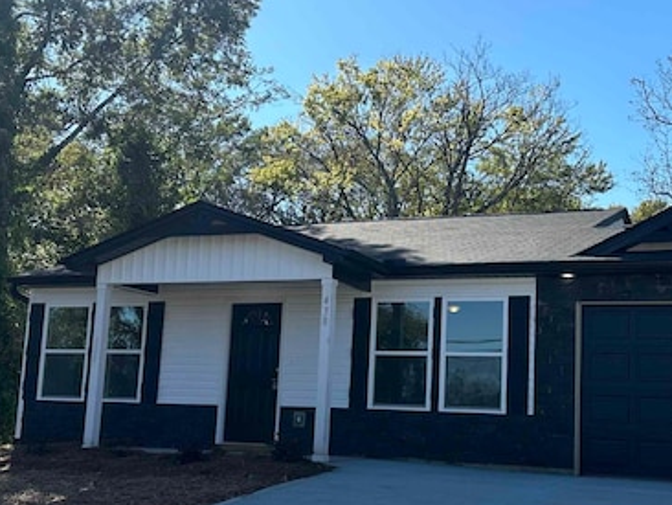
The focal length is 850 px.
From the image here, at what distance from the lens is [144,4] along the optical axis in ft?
68.4

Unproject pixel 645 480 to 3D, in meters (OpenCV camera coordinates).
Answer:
(3.77, 2.78, 9.98)

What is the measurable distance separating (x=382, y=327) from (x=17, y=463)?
5162 millimetres

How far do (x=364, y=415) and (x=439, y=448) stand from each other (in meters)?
1.21

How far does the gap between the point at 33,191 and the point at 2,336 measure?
5361 millimetres

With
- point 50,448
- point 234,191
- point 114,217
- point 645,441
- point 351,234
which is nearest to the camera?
point 645,441

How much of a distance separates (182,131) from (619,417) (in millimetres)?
15855

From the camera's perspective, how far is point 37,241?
2512 centimetres

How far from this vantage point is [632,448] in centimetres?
1028

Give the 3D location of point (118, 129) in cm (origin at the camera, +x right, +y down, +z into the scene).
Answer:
(-525, -297, 2127)

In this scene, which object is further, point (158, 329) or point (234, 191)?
point (234, 191)

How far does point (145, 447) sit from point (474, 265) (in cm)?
606

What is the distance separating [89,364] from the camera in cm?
1416

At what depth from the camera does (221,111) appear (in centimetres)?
2564

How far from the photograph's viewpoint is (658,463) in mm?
10114

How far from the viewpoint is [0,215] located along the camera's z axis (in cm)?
1727

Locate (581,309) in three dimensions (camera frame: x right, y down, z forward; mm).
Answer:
(3190, 739, 10798)

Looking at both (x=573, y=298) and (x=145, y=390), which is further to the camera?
(x=145, y=390)

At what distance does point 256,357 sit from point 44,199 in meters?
13.5

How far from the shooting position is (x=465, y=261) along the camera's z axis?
1154cm

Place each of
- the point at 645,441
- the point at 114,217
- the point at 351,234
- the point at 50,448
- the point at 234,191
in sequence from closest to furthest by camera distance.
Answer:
1. the point at 645,441
2. the point at 50,448
3. the point at 351,234
4. the point at 114,217
5. the point at 234,191

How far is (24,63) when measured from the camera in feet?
63.2
